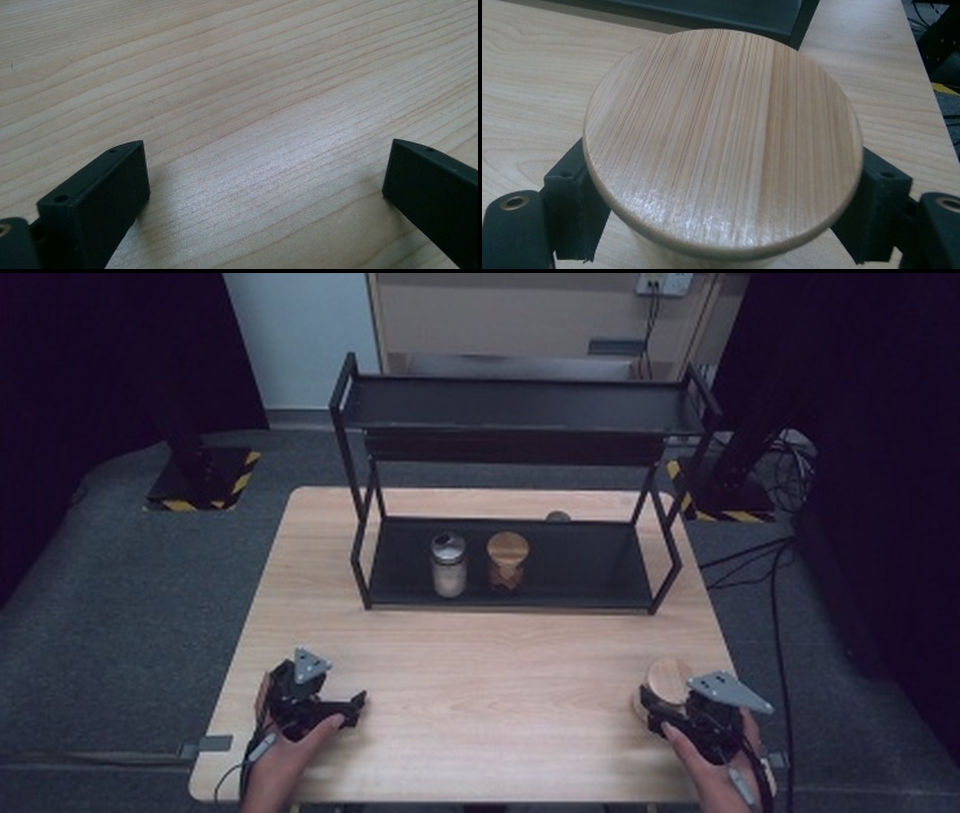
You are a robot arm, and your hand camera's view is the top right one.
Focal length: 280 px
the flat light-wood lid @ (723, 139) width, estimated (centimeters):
6.9
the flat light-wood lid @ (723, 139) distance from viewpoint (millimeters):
70
